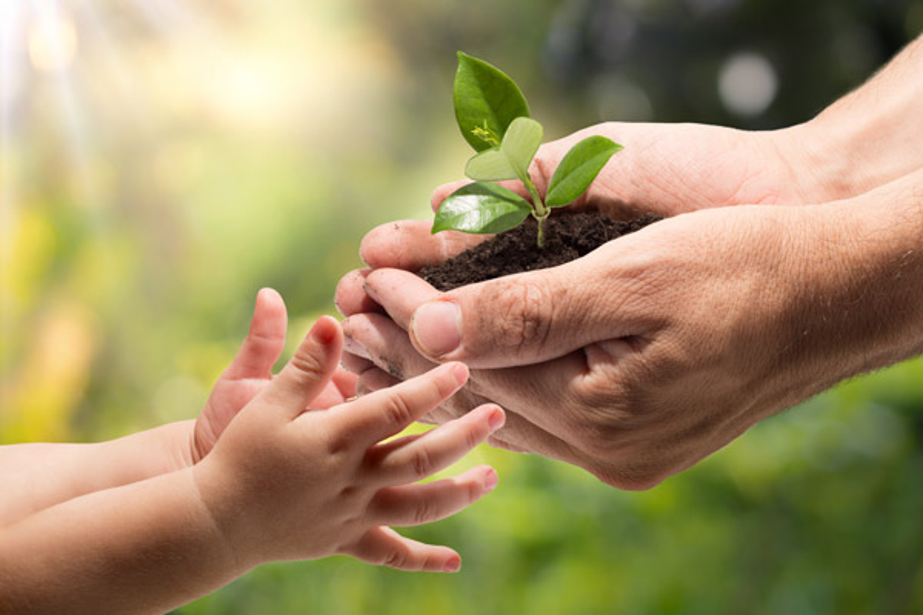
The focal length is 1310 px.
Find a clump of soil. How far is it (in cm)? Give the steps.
Location: (528, 251)
Opposite edges: (423, 279), (660, 217)
Size in pixels = √((660 − 423)² + (279 − 217)²) = 245 px
Physical size ≈ 8.4 cm
Depth = focal length × physical size / size in pixels = 1310 × 8.4 / 245 = 44.9 cm
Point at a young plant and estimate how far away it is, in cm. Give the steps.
Location: (508, 157)
Opposite edges: (462, 53), (542, 245)
Size in pixels = √((542 − 462)² + (245 − 53)²) = 208 px
Physical size ≈ 6.9 cm
Depth = focal length × physical size / size in pixels = 1310 × 6.9 / 208 = 43.5 cm
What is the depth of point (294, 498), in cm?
41.7
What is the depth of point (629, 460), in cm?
43.4
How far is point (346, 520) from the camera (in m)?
0.43
